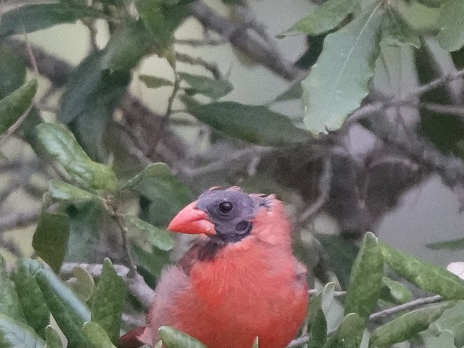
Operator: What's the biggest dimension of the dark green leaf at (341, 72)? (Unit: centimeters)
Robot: 6.5
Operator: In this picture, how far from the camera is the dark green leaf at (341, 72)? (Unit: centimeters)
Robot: 56.2
